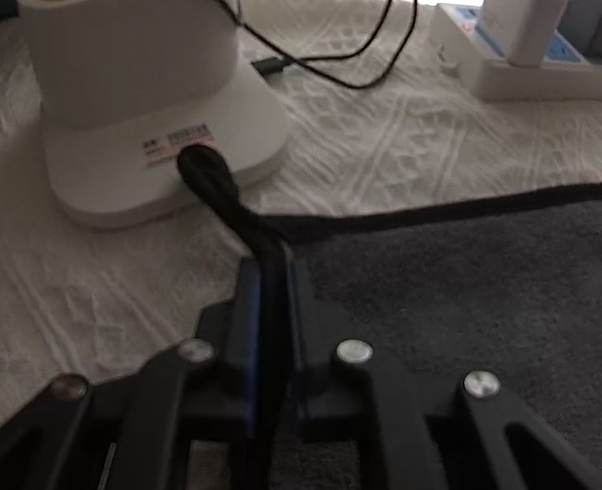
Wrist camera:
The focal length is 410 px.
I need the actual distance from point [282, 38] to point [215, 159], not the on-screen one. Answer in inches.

4.5 inches.

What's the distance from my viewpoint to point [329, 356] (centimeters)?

8.0 centimeters.

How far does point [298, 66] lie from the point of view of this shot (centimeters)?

20.2 centimeters.

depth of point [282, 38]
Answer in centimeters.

21.2 centimeters.

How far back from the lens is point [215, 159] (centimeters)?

14.2 centimeters.

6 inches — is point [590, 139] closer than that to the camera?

No.

